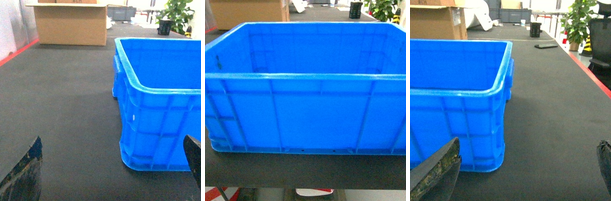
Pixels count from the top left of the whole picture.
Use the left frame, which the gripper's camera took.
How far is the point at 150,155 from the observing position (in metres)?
0.290

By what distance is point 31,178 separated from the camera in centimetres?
8.3

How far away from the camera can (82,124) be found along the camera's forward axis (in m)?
0.424

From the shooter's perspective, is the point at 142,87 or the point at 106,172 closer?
the point at 142,87

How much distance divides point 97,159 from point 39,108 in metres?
0.246

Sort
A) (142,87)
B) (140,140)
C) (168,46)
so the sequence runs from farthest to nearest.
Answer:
(168,46), (140,140), (142,87)

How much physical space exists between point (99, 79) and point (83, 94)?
13.7cm

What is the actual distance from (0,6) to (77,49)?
0.450 meters

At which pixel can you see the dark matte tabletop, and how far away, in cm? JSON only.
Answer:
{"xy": [53, 117], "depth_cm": 44.5}

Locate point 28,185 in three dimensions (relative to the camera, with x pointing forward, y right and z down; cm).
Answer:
(8.0, -3.5, 4.1)

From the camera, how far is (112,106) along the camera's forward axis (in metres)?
0.496

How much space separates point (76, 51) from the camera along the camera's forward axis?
1028 mm

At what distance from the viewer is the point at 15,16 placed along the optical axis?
3.355 feet

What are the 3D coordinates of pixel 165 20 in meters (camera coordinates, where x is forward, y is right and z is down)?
(1.542, 0.586, -0.721)

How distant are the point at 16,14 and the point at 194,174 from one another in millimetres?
1230

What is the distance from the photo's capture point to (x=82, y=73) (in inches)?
28.66

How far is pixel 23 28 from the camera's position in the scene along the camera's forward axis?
1135 millimetres

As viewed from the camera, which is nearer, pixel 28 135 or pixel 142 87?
pixel 142 87
